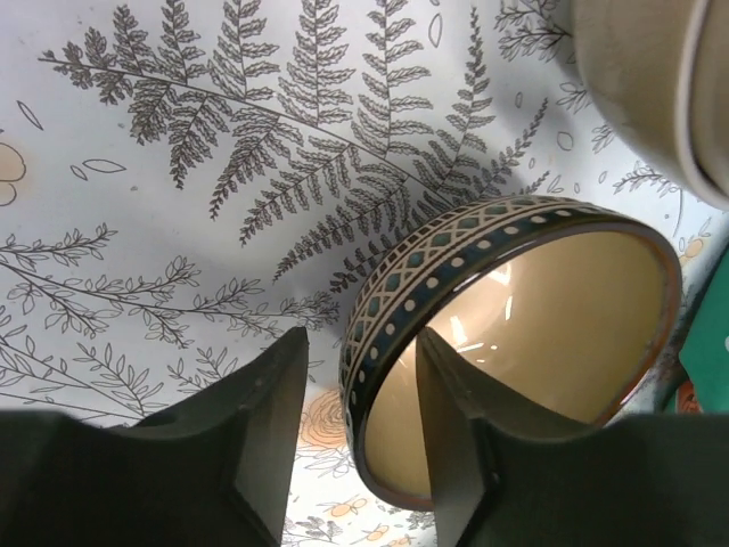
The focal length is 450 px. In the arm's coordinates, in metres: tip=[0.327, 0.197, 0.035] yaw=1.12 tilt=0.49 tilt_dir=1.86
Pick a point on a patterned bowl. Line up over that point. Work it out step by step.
Patterned bowl: pixel (547, 325)
Spot straight below the gripper: (340, 302)
Error right in the image ≈ 0.074 m
Error up in the image ≈ -0.011 m
Image right, in the arm's axes = (cos(yaw), sin(yaw)) = (cos(1.12), sin(1.12)) = (0.436, 0.900)
Image up, in the arm's axes = (-sin(yaw), cos(yaw)) = (-0.900, 0.436)
Move = error right · image right + error up · image up = 0.074 · (0.436, 0.900) + (-0.011) · (-0.900, 0.436) = (0.042, 0.062) m
Goal = tip + move = (0.327, 0.197) + (0.042, 0.062) = (0.369, 0.259) m
Length of the move = √(0.042² + 0.062²) = 0.075 m
Lined up to begin with (within 0.02 m)? 0.075 ≥ 0.02, so no
